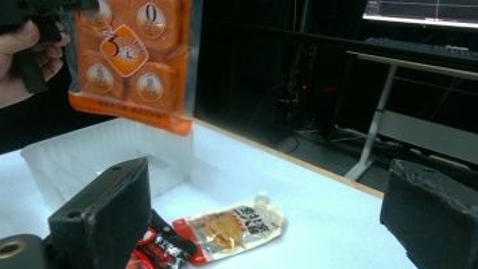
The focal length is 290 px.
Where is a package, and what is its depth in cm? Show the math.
Pixel: (132, 49)
Opposite edges: (69, 67), (195, 67)
Apparent size = 195 - 69 = 126 px
Real size ≈ 16.9 cm
Distance = focal length × real size / apparent size = 290 × 16.9 / 126 = 38.9 cm
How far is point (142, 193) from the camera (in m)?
0.09
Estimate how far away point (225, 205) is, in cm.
48.2
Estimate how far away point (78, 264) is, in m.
0.06
